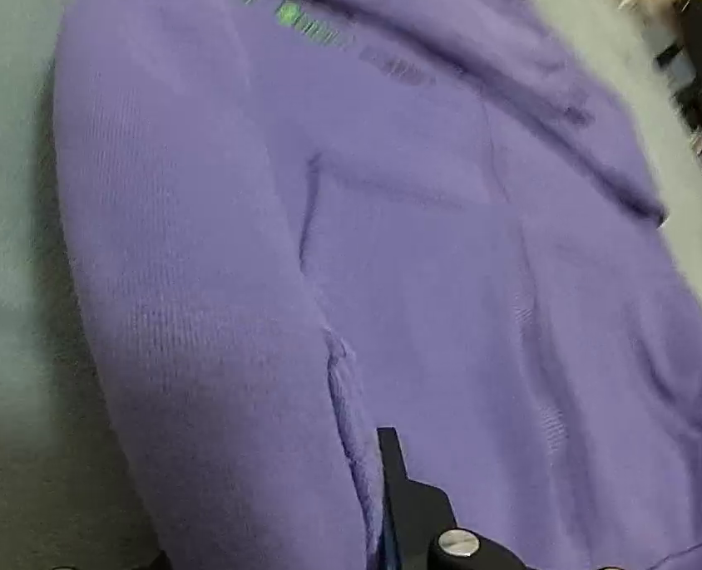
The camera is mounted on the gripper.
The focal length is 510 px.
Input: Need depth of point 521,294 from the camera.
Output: 25.5 cm
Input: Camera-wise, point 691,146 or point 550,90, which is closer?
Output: Point 550,90
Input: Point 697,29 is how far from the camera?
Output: 102.2 cm
